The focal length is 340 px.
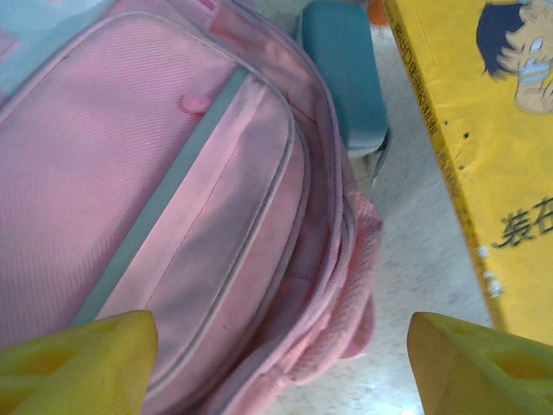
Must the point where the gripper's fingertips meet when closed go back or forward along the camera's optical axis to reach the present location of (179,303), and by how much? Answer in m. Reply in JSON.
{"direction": "forward", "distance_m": 0.078}

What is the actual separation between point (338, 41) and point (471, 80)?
20.4 centimetres

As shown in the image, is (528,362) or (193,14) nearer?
(528,362)

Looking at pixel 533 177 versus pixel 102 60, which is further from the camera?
pixel 102 60

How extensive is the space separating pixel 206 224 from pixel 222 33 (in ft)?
0.564

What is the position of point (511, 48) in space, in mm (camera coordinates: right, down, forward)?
(110, -74, 156)

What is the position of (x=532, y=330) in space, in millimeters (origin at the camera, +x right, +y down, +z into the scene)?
(118, 57, 153)

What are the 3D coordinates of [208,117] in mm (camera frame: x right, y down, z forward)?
(-41, -54, 201)

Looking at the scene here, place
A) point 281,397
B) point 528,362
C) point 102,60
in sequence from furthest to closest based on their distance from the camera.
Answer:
point 281,397
point 102,60
point 528,362

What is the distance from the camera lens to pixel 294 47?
0.842ft

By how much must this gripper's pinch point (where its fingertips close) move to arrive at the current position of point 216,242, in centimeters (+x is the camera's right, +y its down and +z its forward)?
(-3.4, -1.5, 9.0)

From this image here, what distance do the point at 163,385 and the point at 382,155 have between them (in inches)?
10.73

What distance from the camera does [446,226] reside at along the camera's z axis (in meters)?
0.336

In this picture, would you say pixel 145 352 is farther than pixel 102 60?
No

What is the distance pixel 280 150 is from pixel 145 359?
0.145 meters

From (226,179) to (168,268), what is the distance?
59 millimetres

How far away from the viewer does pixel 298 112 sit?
0.859 feet

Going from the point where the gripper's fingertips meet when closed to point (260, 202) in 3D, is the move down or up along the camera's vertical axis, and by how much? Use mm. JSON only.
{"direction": "up", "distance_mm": 37}

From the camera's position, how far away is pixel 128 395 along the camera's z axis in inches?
3.09

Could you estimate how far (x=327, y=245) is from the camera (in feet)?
0.682

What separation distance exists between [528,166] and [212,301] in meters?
0.165

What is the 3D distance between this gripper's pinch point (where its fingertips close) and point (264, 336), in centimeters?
10.7

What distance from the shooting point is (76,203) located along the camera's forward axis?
171 millimetres

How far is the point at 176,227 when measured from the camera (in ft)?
0.590

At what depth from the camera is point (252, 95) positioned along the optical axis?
216 millimetres

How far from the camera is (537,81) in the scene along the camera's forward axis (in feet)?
0.503

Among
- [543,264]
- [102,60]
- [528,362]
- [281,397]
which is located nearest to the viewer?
[528,362]
